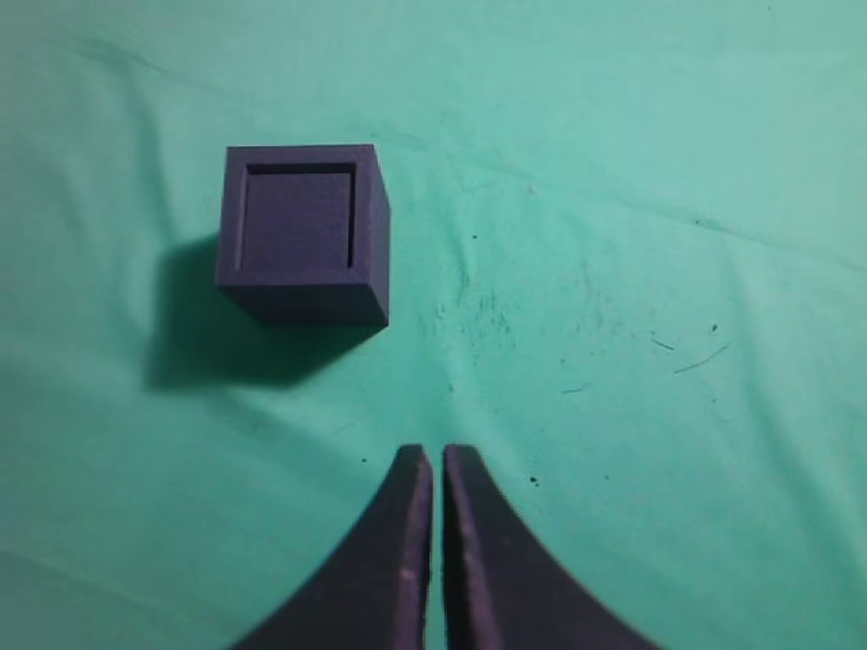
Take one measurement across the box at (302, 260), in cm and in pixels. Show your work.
Real size ≈ 10.9 cm
Edge pixels: (301, 326), (306, 146)
Apparent size = √((306 - 301)² + (326 - 146)²) = 180 px
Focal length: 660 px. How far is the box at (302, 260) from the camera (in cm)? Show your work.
Distance = focal length × real size / apparent size = 660 × 10.9 / 180 = 40.0 cm
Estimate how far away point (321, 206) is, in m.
0.357
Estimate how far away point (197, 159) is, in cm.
46.0
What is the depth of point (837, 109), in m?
0.442
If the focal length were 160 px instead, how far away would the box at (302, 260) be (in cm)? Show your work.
Distance = focal length × real size / apparent size = 160 × 10.9 / 180 = 9.7 cm
